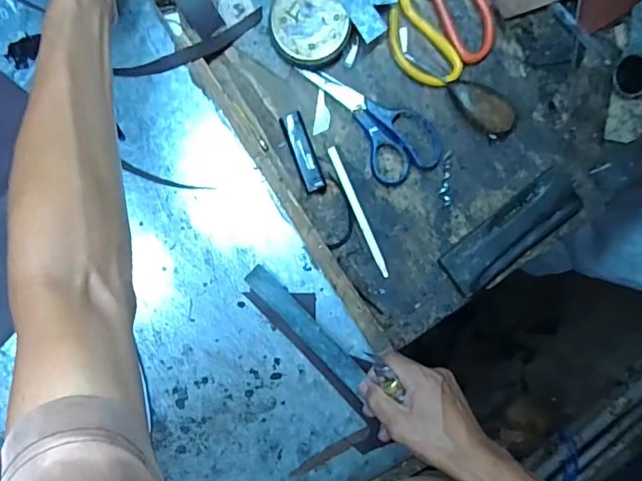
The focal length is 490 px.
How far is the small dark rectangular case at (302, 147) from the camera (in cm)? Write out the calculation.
Opposite edges: (287, 113), (318, 192)
Physical size across the line of sight ≈ 8.7 cm
Size in the image = √((318 - 287)² + (192 - 113)²) = 85 px
Distance = focal length × physical size / size in the image = 490 × 8.7 / 85 = 50.2 cm
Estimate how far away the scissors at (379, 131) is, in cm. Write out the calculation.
Opposite edges: (309, 70), (394, 186)
Physical size across the line of sight ≈ 14.5 cm
Size in the image = √((394 - 309)² + (186 - 70)²) = 144 px
Distance = focal length × physical size / size in the image = 490 × 14.5 / 144 = 49.3 cm
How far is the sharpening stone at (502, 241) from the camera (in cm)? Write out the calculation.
Opposite edges: (450, 281), (574, 183)
Physical size across the line of sight ≈ 16.3 cm
Size in the image = √((574 - 450)² + (281 - 183)²) = 158 px
Distance = focal length × physical size / size in the image = 490 × 16.3 / 158 = 50.6 cm
